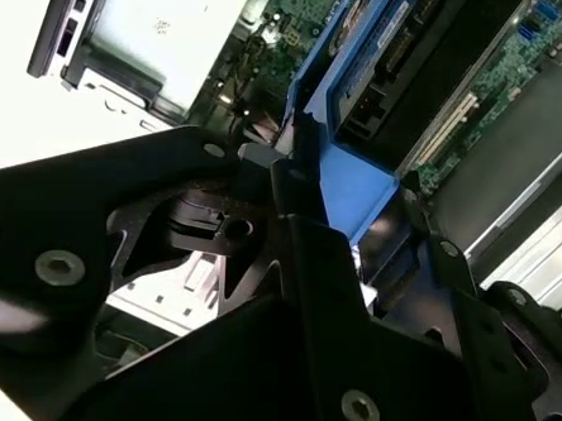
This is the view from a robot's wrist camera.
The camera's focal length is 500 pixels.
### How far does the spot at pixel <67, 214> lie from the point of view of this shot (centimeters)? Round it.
8 centimeters

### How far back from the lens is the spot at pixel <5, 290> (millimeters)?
63 millimeters

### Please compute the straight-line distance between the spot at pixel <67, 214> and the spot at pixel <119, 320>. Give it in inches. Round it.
72 inches

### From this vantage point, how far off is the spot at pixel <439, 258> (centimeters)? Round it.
12 centimeters

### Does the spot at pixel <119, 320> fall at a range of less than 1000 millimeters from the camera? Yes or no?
no

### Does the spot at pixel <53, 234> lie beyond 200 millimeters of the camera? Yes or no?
no

